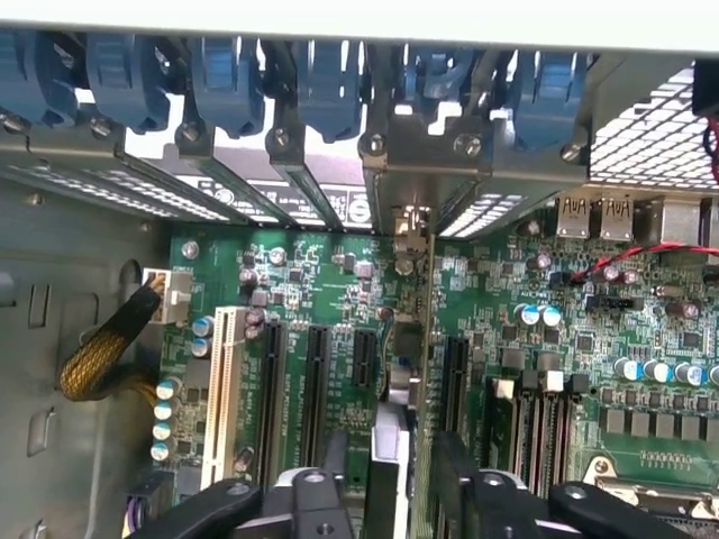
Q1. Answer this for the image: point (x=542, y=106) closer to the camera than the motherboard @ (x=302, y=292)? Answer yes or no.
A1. yes

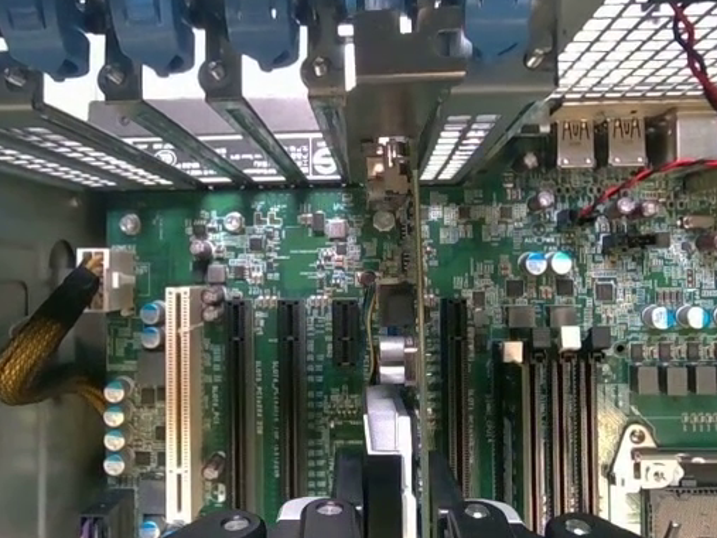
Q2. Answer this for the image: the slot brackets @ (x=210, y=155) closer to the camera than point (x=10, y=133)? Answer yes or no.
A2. no

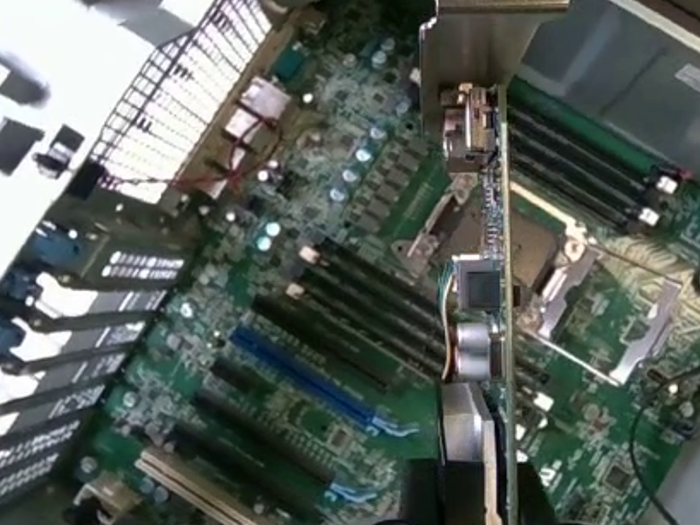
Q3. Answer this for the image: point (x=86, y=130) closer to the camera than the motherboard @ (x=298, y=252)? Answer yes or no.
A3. yes

